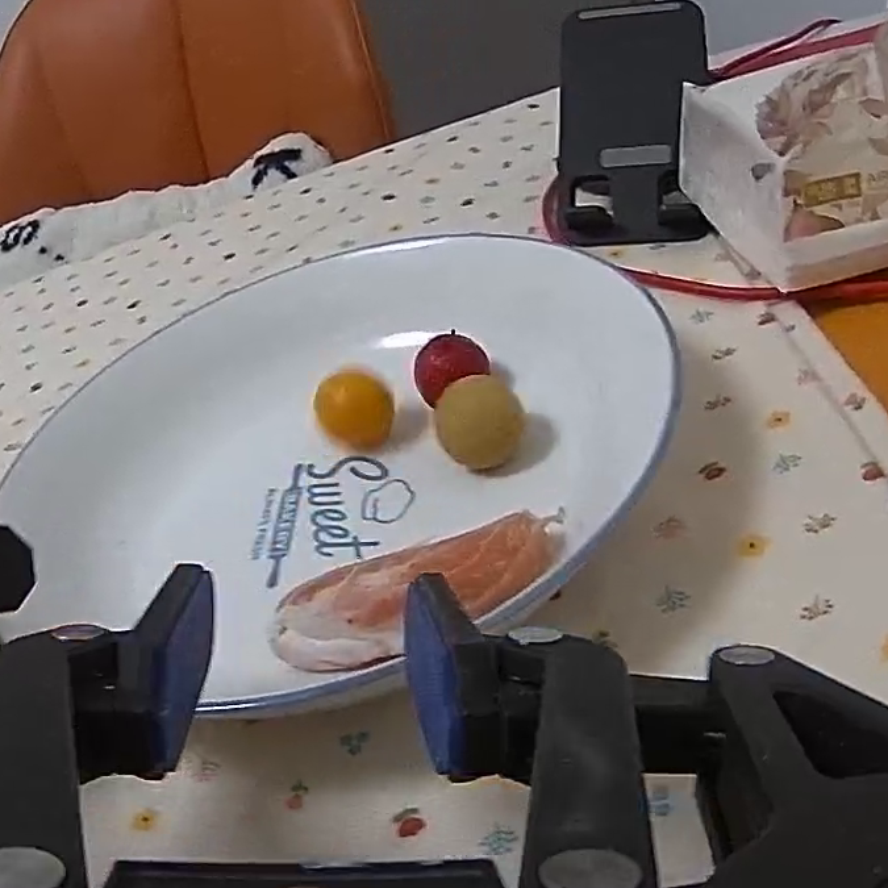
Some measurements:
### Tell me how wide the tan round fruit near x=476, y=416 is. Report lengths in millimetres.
27mm

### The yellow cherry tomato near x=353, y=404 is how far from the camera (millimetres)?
301mm

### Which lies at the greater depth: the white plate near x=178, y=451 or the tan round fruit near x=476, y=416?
The white plate

